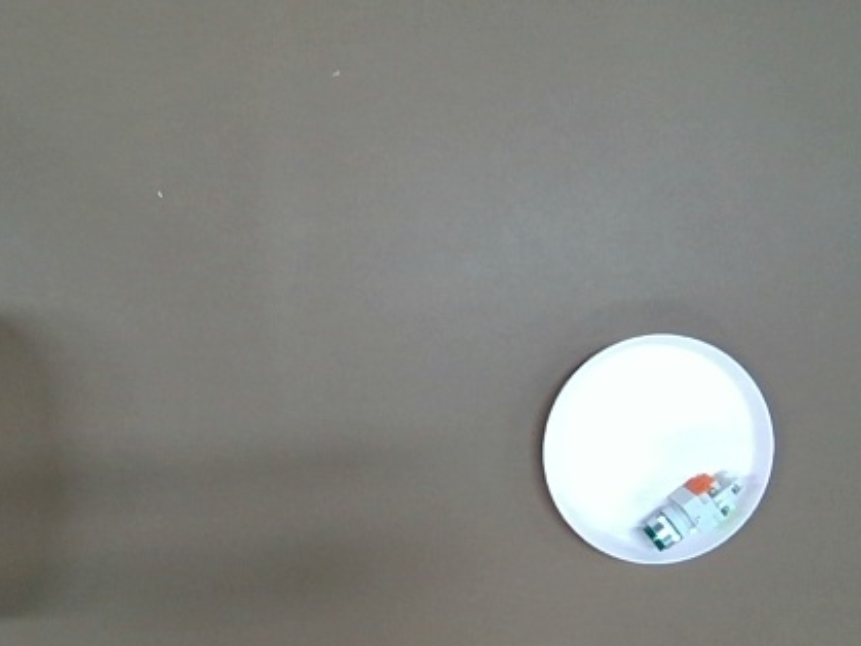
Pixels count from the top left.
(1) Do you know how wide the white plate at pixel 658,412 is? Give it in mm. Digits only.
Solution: 186
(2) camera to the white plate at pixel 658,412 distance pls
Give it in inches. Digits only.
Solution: 25.2
